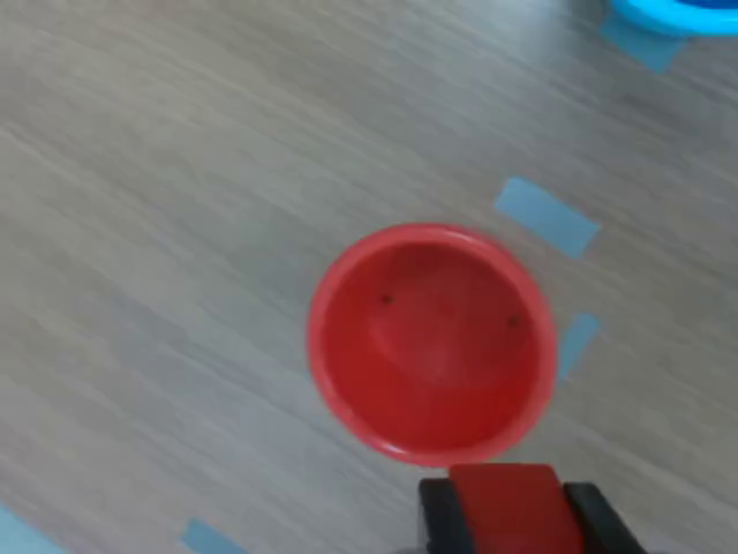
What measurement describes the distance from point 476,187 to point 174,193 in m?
0.15

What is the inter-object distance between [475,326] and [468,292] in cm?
1.6

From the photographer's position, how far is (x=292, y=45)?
1.079ft

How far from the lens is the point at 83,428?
406 mm

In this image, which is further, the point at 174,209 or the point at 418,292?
the point at 174,209

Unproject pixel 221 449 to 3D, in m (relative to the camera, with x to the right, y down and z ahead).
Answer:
(-0.079, 0.093, 0.385)

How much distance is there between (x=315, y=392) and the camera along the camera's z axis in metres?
0.36

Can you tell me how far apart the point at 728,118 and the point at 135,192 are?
27.8cm

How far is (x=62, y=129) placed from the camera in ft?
1.21

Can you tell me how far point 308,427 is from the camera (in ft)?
1.21

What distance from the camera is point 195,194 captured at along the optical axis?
357 mm

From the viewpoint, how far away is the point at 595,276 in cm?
31.6

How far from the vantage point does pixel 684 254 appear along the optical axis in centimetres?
30.4

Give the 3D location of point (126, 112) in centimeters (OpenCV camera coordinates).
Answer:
(-12.2, -8.4, 35.8)

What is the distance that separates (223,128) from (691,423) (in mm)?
257

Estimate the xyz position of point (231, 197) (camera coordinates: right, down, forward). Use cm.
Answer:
(-6.8, -4.1, 35.3)

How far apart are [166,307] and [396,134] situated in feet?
0.50

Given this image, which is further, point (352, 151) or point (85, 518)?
point (85, 518)

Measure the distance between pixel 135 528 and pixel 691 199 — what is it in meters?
0.34

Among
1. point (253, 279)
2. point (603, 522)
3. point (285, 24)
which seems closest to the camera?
point (603, 522)

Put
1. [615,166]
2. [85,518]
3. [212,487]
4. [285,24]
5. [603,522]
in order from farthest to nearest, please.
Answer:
[85,518]
[212,487]
[285,24]
[615,166]
[603,522]

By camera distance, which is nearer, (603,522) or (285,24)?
(603,522)

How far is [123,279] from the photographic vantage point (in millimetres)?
379
